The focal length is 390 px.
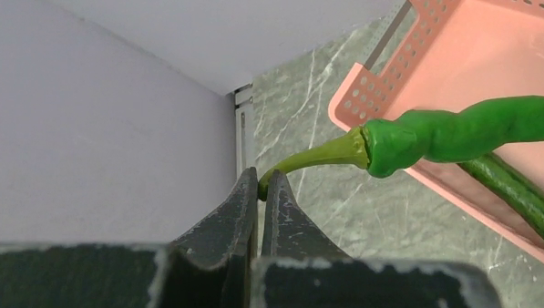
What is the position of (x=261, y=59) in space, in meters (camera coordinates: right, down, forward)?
(-0.016, -0.140, 0.579)

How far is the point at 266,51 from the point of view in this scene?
0.56 metres

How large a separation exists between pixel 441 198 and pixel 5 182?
417 millimetres

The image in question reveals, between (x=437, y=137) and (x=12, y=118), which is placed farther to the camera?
(x=12, y=118)

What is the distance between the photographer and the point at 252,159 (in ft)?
1.92

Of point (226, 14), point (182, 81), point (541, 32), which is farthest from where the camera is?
point (182, 81)

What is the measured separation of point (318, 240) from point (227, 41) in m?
0.49

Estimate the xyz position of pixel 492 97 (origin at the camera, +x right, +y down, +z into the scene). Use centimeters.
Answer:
(22.1, -5.7, 38.3)

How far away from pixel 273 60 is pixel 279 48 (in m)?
0.03

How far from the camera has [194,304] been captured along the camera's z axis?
45 mm

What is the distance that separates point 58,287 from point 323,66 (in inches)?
20.77

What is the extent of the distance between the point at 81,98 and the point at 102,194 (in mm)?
113

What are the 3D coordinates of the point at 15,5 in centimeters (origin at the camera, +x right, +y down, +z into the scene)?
(-27.5, -15.8, 41.8)

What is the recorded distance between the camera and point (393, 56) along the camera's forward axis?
0.41 metres

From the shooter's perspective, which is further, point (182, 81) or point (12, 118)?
point (182, 81)

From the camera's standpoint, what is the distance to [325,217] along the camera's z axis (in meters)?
0.47

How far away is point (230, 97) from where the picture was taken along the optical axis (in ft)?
2.20

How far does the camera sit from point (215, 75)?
0.61 metres

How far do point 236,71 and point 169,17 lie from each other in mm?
146

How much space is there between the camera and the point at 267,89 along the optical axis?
59.2cm

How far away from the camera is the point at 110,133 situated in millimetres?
473

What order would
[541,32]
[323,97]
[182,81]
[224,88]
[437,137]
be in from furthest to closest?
[224,88]
[182,81]
[323,97]
[541,32]
[437,137]

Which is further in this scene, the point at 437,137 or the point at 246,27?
the point at 246,27
